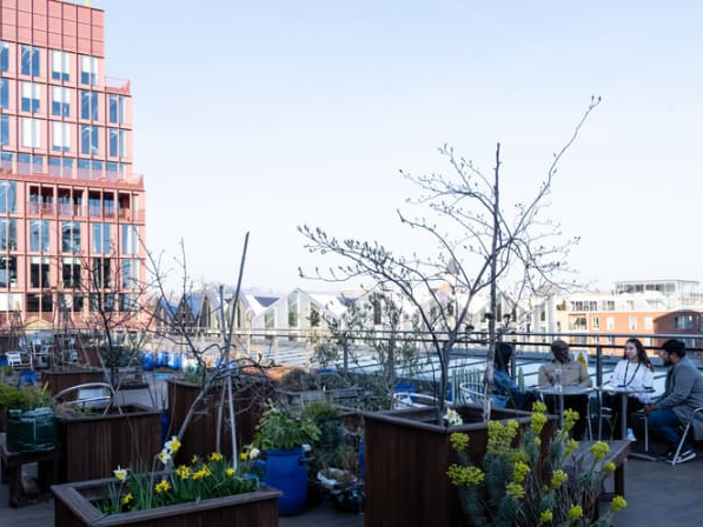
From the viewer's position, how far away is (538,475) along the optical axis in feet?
14.6

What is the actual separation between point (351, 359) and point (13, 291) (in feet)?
134

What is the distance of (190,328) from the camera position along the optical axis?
11.5 m

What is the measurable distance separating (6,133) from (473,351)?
149 feet

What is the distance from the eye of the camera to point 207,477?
401cm

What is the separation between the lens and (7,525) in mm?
5899

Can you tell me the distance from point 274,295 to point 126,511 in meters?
35.3

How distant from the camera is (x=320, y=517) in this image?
5880 mm

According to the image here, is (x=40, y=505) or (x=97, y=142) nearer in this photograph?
(x=40, y=505)

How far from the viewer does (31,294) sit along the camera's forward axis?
48.2 m

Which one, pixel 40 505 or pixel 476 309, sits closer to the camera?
pixel 40 505

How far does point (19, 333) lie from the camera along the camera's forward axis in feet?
75.6

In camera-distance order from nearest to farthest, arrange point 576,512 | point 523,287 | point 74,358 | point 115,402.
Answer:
1. point 576,512
2. point 523,287
3. point 115,402
4. point 74,358

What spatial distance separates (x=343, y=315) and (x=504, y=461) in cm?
740

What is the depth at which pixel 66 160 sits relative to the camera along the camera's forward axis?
172ft

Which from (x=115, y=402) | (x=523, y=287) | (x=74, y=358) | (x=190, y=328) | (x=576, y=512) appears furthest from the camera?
(x=74, y=358)

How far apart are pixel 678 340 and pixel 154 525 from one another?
6.18 meters

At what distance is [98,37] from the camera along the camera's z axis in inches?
2144

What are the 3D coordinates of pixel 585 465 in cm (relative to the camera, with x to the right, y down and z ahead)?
(147, 126, 510)

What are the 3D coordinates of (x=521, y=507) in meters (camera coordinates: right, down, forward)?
(0.87, 1.25, 4.18)

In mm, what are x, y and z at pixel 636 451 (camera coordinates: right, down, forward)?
(2793, 1841, 7982)

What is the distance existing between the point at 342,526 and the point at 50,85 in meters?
51.6

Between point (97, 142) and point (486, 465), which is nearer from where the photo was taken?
point (486, 465)
